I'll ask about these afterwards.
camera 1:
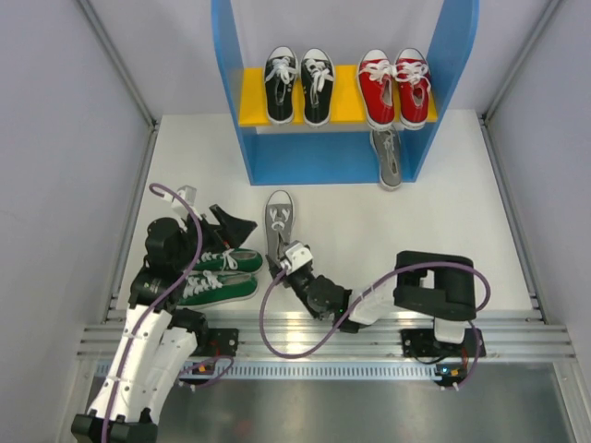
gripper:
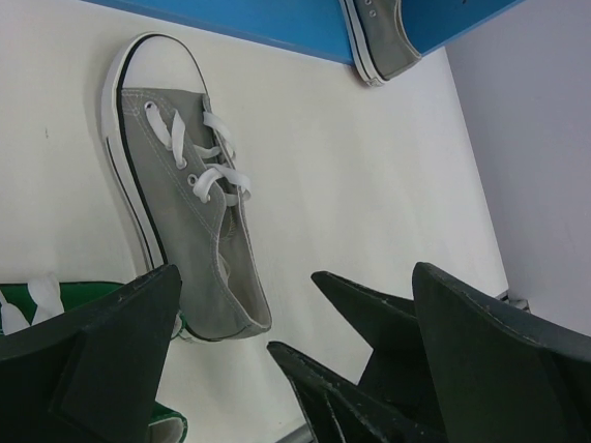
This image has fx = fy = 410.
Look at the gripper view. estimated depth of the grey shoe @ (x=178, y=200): 0.293 m
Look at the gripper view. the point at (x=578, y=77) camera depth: 0.710 m
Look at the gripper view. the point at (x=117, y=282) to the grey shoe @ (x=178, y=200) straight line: 0.071 m
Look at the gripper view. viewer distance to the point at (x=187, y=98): 0.312 m
